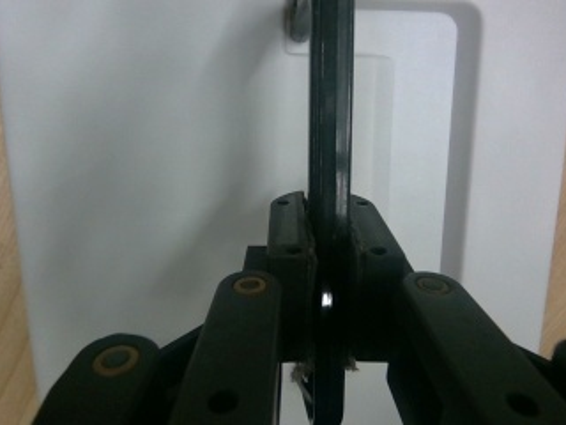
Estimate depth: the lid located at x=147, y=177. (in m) About 0.142m.
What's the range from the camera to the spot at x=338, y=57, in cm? The spot at x=338, y=57 sits about 7.8cm away.
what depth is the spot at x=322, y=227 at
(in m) The spot at x=322, y=227 sits about 0.086m away.
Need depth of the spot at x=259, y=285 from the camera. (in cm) Roughly 7.4cm from the viewpoint.
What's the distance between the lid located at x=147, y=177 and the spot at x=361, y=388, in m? ~0.122m
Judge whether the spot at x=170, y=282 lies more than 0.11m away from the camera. Yes
